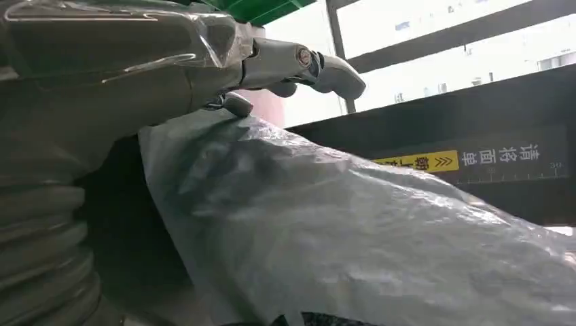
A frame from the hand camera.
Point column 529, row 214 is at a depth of 29 cm.
